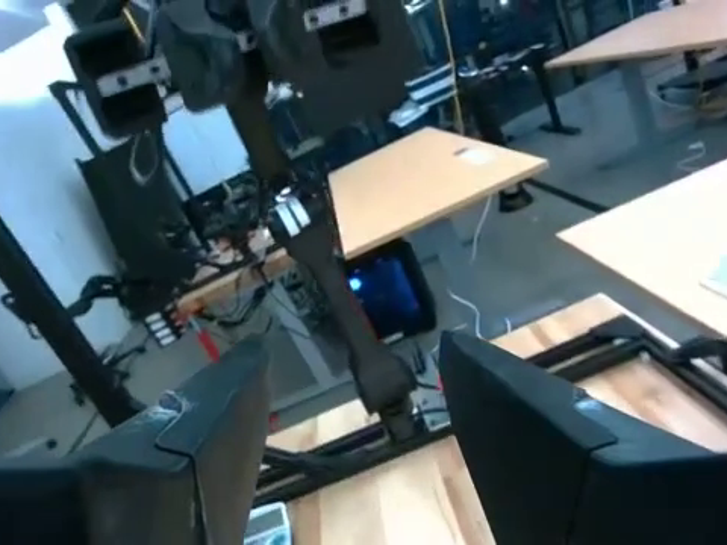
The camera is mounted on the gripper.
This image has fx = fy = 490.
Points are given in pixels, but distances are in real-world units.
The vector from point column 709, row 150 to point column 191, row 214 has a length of 118.2 inches.
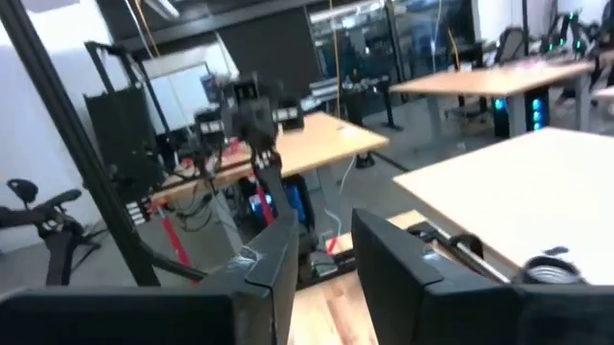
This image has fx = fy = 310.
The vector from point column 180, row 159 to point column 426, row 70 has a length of 144.1 inches.
